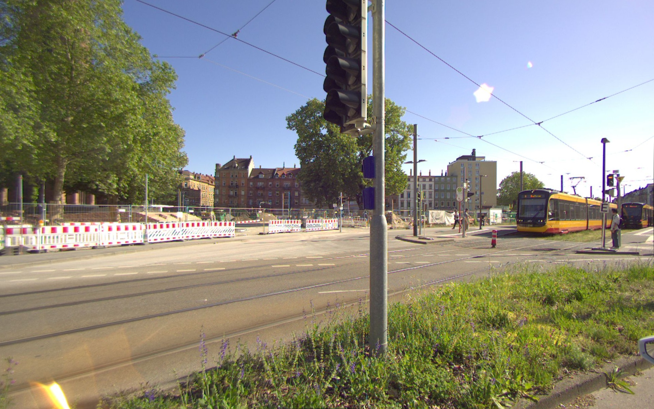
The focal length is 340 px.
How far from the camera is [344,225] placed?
3588 centimetres

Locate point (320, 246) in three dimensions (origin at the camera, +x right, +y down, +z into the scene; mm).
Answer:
(-393, 1635, 14467)

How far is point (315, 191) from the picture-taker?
51.9 meters

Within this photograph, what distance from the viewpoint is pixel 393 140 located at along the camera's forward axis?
182 ft

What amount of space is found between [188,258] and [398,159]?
4513 centimetres

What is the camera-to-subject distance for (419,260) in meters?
10.4

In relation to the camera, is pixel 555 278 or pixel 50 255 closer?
pixel 555 278

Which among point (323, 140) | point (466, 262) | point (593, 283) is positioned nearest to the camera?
point (593, 283)

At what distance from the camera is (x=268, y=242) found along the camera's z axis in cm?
1663

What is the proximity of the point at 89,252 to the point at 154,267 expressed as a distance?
5.09 metres

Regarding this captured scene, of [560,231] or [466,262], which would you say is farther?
[560,231]

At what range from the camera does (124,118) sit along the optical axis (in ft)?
79.0

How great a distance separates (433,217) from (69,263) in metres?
38.0

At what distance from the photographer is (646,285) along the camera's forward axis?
6.05 metres

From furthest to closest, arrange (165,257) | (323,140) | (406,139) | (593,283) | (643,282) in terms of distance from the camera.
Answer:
(406,139)
(323,140)
(165,257)
(643,282)
(593,283)

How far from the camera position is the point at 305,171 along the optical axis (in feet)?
176

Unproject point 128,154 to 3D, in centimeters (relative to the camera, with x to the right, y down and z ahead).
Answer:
(-1660, -417, 2770)

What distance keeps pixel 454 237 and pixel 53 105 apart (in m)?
30.7

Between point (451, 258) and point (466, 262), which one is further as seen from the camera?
point (451, 258)

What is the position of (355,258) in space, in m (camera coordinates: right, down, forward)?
(0.85, 1.59, 10.80)

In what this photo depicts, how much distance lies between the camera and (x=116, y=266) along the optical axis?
30.6 feet

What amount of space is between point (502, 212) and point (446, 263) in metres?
60.3

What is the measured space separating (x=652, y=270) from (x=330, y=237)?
48.0 ft
